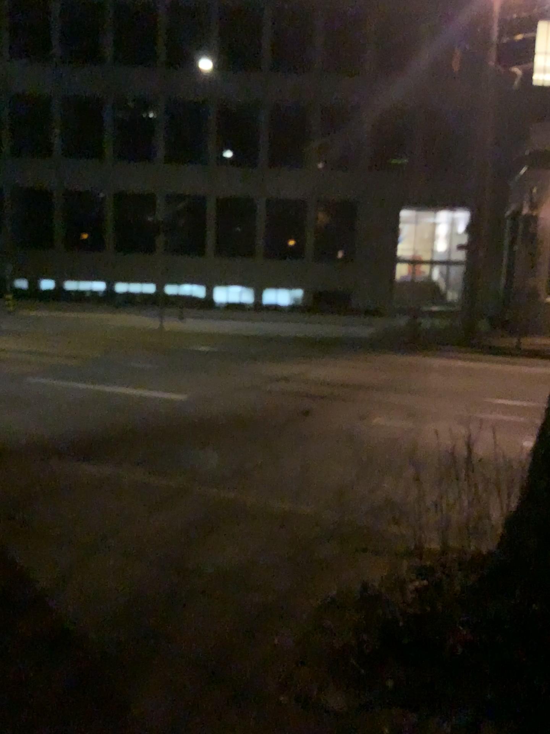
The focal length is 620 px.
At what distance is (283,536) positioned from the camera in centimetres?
369

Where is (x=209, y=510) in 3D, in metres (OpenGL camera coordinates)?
(-0.43, -1.01, -4.13)

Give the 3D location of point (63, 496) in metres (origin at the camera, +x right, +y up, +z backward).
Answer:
(-1.47, -0.95, -4.30)

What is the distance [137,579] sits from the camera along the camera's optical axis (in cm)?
299

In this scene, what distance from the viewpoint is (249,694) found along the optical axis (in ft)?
7.13

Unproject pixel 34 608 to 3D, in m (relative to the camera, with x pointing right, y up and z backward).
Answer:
(-1.04, -1.08, -2.68)

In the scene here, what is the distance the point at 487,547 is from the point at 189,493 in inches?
91.6

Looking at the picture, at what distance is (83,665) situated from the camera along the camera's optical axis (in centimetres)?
233

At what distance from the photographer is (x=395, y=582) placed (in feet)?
9.22

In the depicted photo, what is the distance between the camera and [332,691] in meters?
2.15

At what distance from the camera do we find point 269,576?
3.06 metres

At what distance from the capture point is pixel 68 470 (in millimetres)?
4938

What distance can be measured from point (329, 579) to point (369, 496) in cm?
173

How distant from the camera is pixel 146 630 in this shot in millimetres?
2535
